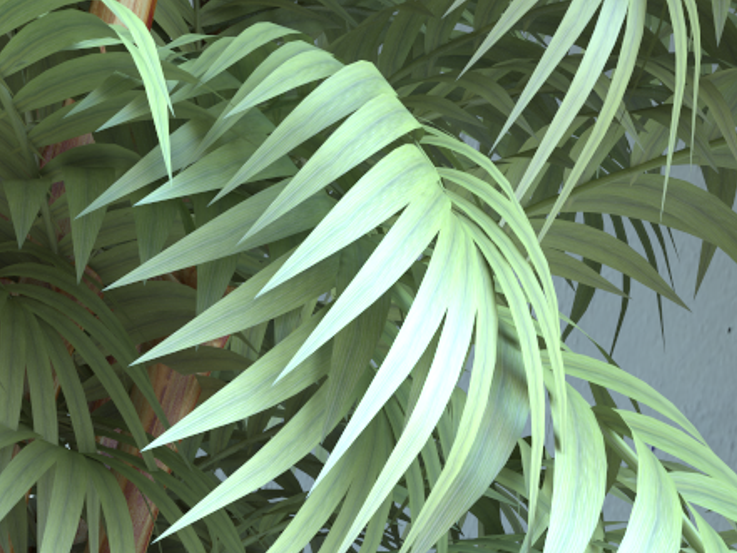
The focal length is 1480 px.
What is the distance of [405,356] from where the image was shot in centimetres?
36

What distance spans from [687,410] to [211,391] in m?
1.07

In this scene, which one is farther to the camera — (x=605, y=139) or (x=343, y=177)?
(x=605, y=139)

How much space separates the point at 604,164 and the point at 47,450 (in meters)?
0.42

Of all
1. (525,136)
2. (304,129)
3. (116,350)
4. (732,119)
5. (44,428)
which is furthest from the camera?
(525,136)

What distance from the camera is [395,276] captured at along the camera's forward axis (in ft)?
1.19

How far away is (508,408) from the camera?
0.41 meters

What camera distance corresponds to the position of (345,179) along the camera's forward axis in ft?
1.77

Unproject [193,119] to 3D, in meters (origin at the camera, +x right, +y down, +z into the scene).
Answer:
(-0.05, -0.05, 0.45)

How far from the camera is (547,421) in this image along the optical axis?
5.35 feet

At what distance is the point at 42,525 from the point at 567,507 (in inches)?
6.9

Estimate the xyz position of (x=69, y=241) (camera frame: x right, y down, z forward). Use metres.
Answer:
(-0.11, -0.01, 0.55)

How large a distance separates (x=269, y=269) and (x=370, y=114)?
51mm

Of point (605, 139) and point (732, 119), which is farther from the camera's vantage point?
point (605, 139)

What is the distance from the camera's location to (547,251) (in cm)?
67

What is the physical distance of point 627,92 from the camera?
618mm

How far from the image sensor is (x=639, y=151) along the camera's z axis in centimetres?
61

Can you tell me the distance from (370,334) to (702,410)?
1.23m

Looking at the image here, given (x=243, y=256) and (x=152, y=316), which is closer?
(x=243, y=256)

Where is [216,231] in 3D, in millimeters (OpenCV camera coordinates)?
(-43, -13, 416)

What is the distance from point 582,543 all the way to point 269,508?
0.97 ft

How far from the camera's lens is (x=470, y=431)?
0.38m

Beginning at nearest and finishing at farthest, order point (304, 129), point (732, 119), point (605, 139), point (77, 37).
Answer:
1. point (304, 129)
2. point (77, 37)
3. point (732, 119)
4. point (605, 139)
